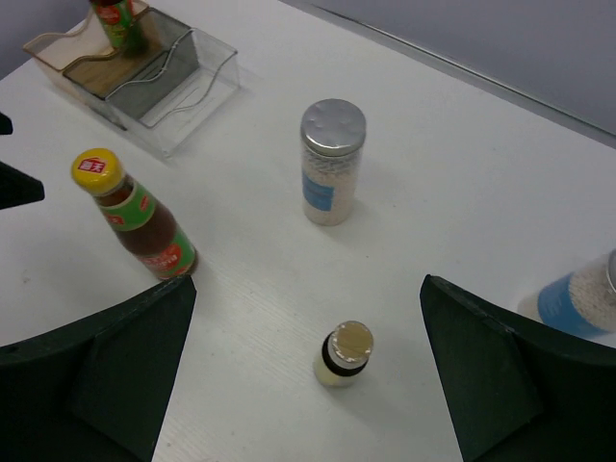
How wide should I open the fingers to get around the yellow-capped sauce bottle located at x=146, y=228?
Options: 43 millimetres | 68 millimetres
43 millimetres
